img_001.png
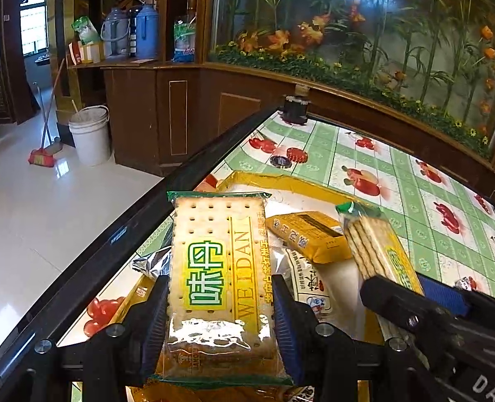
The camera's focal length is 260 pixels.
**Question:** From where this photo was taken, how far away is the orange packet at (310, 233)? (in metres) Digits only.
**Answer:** 0.238

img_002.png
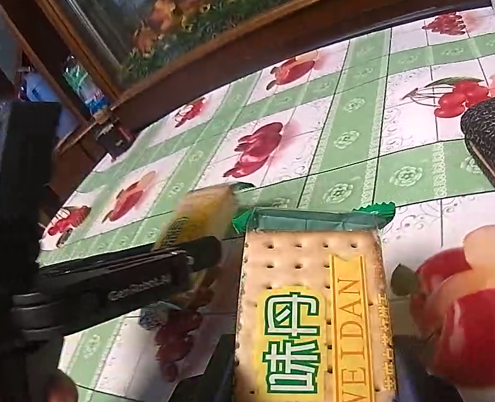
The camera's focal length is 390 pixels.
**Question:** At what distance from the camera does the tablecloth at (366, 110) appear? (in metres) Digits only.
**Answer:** 0.335

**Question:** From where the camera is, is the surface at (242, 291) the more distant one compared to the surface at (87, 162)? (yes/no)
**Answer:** No.

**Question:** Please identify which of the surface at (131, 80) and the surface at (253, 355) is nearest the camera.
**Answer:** surface at (253, 355)

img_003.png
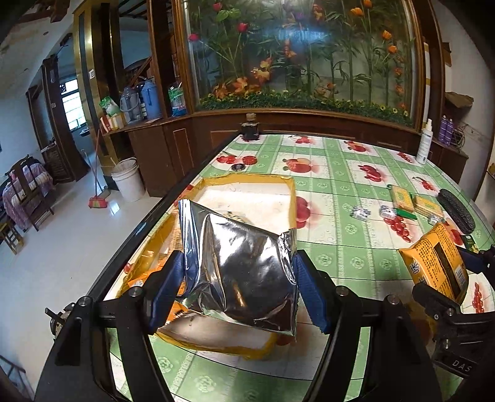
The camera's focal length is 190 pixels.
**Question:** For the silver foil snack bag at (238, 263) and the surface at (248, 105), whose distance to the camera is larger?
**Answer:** surface at (248, 105)

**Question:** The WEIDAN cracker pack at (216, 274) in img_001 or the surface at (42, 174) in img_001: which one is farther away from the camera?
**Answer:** surface at (42, 174) in img_001

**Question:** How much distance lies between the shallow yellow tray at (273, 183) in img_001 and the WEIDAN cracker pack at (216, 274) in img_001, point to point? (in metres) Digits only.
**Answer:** 0.220

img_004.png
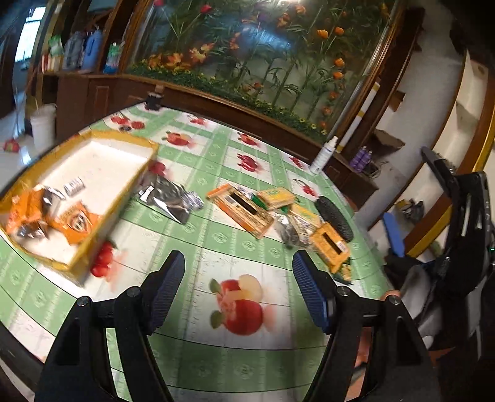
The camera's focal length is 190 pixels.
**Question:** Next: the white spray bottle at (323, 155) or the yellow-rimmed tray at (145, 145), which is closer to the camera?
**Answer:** yellow-rimmed tray

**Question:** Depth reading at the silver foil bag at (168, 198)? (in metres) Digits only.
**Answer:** 0.279

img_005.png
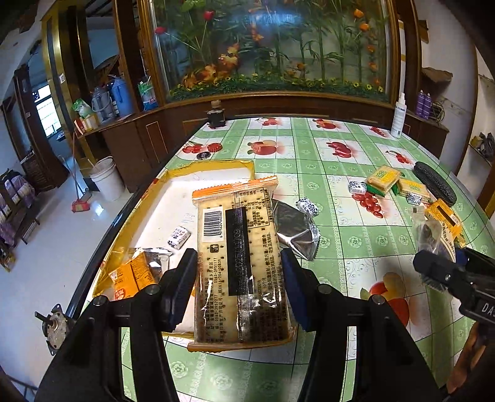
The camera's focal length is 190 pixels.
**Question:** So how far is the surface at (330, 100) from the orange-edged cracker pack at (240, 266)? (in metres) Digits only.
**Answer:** 1.353

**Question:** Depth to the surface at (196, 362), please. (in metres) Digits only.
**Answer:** 0.147

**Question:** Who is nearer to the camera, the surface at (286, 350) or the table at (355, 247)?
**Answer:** surface at (286, 350)

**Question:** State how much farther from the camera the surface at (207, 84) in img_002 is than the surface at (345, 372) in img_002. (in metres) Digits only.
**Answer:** 1.271

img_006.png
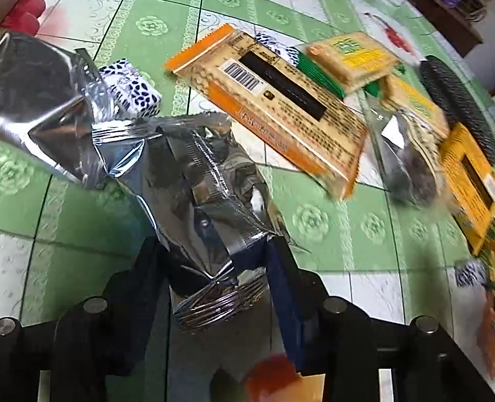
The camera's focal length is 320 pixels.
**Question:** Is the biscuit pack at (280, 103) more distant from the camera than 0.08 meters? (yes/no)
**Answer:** Yes.

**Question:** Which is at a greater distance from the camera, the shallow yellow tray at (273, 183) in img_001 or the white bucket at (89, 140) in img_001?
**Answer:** white bucket

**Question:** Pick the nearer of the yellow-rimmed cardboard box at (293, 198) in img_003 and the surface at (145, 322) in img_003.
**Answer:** surface at (145, 322) in img_003

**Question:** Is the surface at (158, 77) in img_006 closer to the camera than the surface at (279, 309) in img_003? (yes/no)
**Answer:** No.

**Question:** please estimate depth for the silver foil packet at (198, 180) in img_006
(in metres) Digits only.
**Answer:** 0.119

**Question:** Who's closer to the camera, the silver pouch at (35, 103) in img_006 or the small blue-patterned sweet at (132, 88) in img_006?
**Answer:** silver pouch

